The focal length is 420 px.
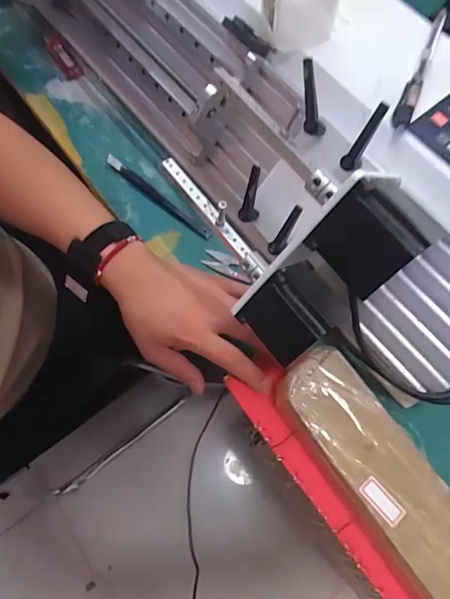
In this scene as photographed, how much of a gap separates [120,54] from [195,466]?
0.940 metres

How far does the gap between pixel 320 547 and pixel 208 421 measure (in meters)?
0.388

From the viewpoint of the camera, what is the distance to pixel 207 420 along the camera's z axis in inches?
42.60

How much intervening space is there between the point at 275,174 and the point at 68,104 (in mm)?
314

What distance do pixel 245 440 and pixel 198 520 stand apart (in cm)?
23.4

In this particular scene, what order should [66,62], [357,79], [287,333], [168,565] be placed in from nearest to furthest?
[287,333] → [357,79] → [66,62] → [168,565]

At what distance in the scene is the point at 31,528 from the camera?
1.023m

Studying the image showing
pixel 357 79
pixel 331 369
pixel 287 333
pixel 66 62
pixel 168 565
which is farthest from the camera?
pixel 168 565

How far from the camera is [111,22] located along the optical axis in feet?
1.480

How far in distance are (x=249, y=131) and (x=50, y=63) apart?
1.097ft

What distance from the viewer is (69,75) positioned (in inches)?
21.38

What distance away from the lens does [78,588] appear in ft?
3.191

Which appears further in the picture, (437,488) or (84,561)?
(84,561)

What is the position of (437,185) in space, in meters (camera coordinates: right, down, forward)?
(0.170, -0.091, 0.333)

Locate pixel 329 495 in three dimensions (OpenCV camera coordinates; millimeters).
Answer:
(90, 169, 358)

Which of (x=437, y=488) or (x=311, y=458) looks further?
(x=311, y=458)

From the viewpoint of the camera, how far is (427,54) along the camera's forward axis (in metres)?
0.362

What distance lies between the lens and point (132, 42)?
0.445m

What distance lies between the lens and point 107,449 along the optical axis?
3.515 feet

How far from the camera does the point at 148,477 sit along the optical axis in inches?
41.67

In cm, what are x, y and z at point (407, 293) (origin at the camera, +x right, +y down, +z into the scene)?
(15.6, -0.5, 35.4)

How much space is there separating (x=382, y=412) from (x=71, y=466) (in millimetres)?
929

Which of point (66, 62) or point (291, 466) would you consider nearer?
point (291, 466)
